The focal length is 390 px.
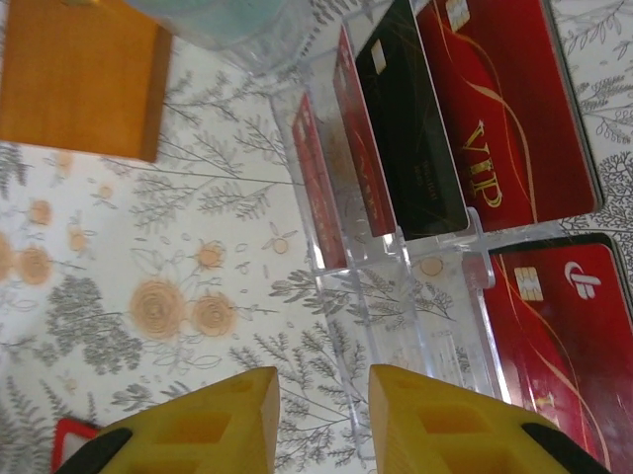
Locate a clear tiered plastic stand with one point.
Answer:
(396,267)

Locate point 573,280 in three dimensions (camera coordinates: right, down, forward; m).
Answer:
(0.074, 0.013, 0.111)

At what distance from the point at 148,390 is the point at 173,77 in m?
0.211

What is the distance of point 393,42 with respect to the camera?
0.471ft

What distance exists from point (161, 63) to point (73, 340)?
203 mm

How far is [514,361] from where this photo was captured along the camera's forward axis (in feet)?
0.452

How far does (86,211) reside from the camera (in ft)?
0.885

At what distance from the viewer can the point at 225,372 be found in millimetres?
249

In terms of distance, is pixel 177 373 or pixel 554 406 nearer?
pixel 554 406

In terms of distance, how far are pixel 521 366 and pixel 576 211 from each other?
0.061m

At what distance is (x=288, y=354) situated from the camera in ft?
0.783

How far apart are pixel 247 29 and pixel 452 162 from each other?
0.113m

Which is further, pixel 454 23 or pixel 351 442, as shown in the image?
pixel 351 442

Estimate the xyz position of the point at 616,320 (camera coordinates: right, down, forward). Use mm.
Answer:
(80, 23, 103)

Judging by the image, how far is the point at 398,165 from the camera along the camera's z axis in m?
0.158

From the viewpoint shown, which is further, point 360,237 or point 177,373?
point 177,373

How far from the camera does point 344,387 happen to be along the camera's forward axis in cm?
23.1

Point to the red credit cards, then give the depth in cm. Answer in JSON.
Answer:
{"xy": [504, 108], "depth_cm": 11.9}

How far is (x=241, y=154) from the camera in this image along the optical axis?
243 millimetres
